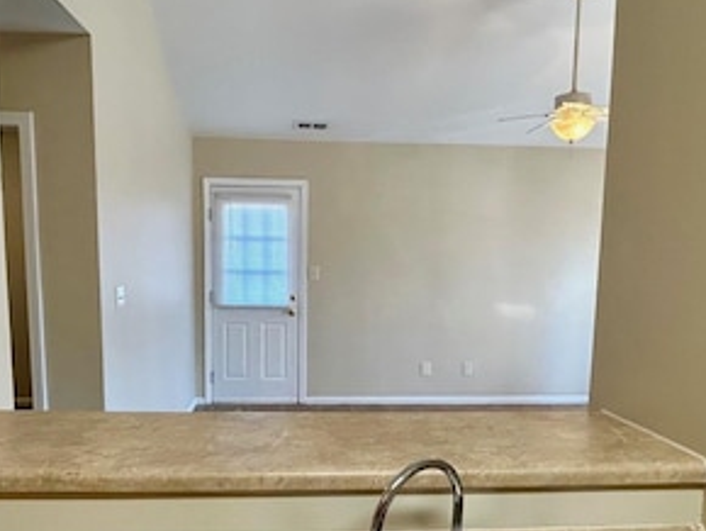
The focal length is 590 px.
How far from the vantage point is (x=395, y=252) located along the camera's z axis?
556 centimetres

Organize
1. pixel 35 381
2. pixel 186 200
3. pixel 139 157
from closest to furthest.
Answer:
1. pixel 35 381
2. pixel 139 157
3. pixel 186 200

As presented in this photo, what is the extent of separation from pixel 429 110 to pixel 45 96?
310 cm

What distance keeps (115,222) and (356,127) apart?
9.17 feet

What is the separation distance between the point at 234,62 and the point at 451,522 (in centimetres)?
383

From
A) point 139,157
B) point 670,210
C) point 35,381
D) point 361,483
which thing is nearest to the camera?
point 361,483

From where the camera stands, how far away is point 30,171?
2.49 meters

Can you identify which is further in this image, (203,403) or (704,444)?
(203,403)

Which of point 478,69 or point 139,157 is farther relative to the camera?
point 478,69

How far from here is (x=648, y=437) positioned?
1183mm

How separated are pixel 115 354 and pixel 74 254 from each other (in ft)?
1.77

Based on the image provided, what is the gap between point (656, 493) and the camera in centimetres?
105

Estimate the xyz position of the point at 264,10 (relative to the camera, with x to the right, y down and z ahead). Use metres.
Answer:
(-0.55, -1.51, 3.69)

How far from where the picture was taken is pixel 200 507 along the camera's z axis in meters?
0.97

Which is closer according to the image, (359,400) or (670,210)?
(670,210)

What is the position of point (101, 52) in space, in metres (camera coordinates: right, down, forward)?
(-1.12, -0.92, 2.65)

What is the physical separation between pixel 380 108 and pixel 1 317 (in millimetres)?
3742

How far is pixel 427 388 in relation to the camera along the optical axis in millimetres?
5655

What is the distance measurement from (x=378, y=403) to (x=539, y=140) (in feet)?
9.35

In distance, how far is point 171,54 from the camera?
4095 millimetres

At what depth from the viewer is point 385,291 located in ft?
18.2

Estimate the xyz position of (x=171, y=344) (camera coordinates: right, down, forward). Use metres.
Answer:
(-1.36, 0.61, 4.26)

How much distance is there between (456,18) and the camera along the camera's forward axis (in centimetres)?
380
